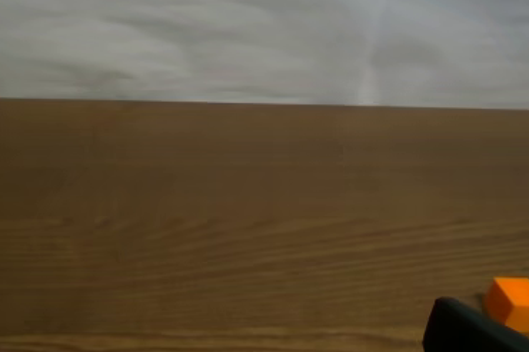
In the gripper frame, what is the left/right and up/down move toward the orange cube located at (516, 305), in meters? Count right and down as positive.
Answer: [0.21, 0.15]
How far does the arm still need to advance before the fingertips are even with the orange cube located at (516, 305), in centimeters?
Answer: 17
